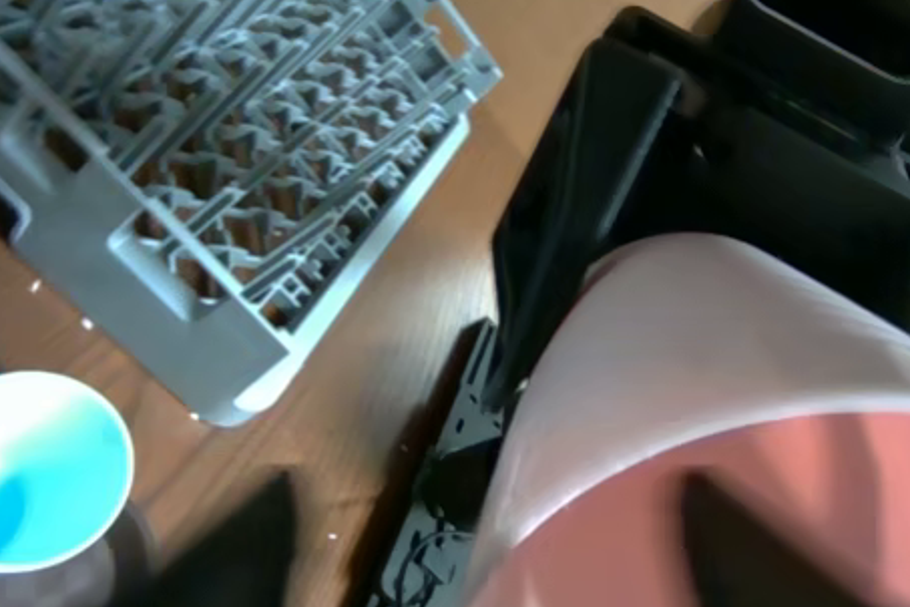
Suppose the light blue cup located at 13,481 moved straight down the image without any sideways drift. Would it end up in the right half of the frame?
no
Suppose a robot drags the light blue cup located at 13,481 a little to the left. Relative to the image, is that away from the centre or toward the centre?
away from the centre
